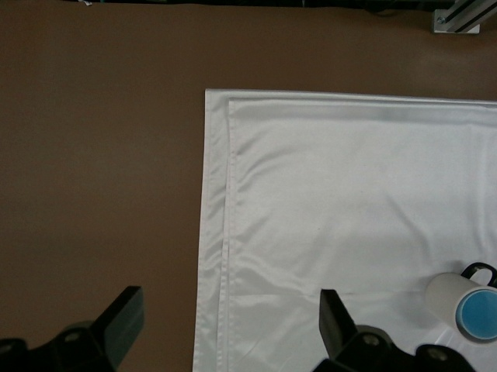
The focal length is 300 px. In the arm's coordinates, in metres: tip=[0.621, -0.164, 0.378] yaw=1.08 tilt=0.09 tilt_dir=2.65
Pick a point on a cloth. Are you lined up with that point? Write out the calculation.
Cloth: at (334, 194)
Spot straight below the gripper: (245, 224)
Offset right in the picture ≈ 0.160 m
Offset up in the picture ≈ 0.050 m
Picture right, in the arm's axes = (cos(yaw), sin(yaw)) = (cos(1.08), sin(1.08)) = (0.471, 0.882)
Picture up, in the arm's axes = (-sin(yaw), cos(yaw)) = (-0.882, 0.471)
Move = offset right × picture right + offset up × picture up = 0.160 × (0.471, 0.882) + 0.050 × (-0.882, 0.471) = (0.031, 0.165) m
Target = tip + move = (0.621, -0.164) + (0.031, 0.165) = (0.652, 0.001) m
Distance to move = √(0.031² + 0.165²) = 0.168 m
Lined up (within 0.02 m)? 0.168 ≥ 0.02, so no
